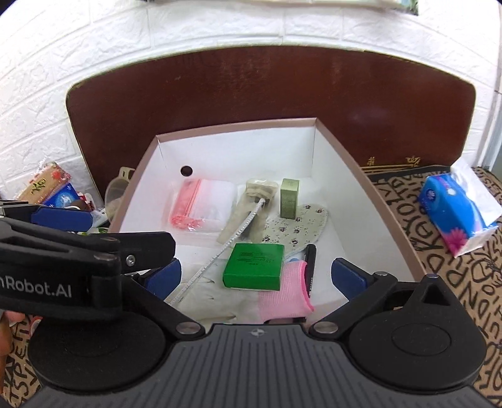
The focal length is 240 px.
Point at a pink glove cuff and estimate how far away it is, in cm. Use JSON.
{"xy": [289, 289], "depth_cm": 23.6}
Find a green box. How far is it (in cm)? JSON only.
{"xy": [254, 267], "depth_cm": 23.9}
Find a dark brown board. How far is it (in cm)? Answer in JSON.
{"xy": [251, 85], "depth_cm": 31.2}
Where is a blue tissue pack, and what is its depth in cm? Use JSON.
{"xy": [458, 207], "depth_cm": 25.6}
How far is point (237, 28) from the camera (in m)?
0.273
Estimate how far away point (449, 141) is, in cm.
40.4
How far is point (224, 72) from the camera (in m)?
0.295
